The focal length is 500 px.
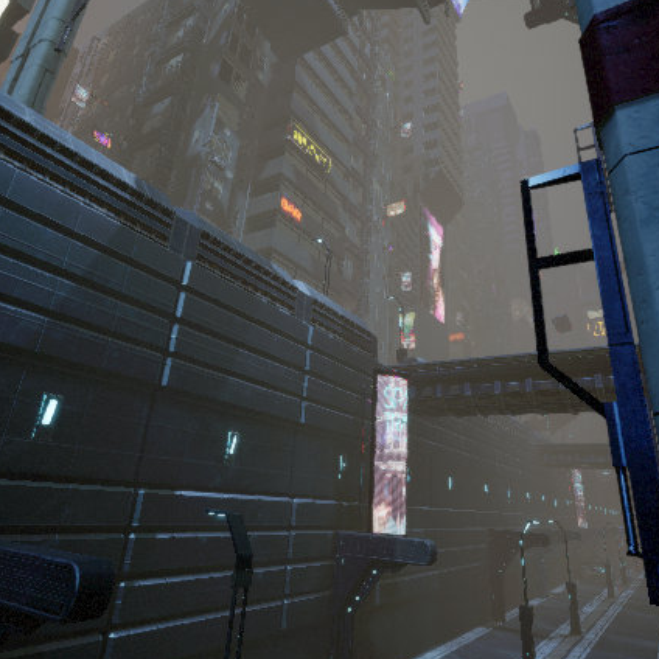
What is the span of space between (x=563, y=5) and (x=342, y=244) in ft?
73.3

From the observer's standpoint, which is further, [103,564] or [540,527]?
[540,527]

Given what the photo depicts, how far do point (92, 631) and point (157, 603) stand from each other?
4.83 feet

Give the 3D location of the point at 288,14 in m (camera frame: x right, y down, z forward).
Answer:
(-3.00, -23.09, 34.30)

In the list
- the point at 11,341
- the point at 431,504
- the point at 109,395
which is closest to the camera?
the point at 11,341

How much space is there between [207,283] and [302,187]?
24135 millimetres

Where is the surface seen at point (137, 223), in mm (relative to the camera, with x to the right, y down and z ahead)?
(-5179, -2940, 13403)

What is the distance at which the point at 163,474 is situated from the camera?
42.7 ft

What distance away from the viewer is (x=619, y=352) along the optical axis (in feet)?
12.3

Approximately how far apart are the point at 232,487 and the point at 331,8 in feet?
110

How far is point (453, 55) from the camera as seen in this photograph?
74.3 metres

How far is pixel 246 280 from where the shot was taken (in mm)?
16714

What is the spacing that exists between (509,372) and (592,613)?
965 inches

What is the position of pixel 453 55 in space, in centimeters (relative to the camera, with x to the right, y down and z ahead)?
(1967, -4372, 7431)

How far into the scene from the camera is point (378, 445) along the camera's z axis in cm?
2223

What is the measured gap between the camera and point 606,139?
13.4 feet

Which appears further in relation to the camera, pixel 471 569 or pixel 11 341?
pixel 471 569

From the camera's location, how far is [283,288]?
18.4 metres

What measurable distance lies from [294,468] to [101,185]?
1067cm

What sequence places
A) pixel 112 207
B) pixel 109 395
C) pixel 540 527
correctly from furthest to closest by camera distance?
pixel 540 527 > pixel 112 207 > pixel 109 395

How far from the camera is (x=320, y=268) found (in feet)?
124

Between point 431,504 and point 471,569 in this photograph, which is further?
point 471,569

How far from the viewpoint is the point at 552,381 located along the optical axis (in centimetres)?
2080
